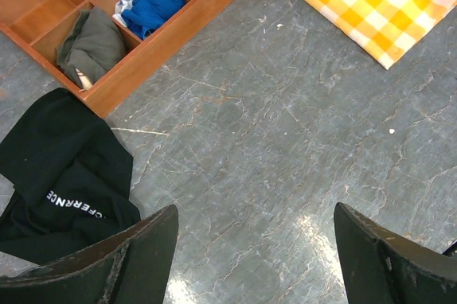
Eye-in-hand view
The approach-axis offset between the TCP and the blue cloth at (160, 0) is 29.6cm.
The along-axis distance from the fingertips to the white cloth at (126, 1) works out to 30.7cm.
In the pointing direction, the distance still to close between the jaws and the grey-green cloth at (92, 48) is 23.7cm.
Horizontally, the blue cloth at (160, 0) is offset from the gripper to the left.
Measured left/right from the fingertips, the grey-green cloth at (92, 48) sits 17.8cm left.
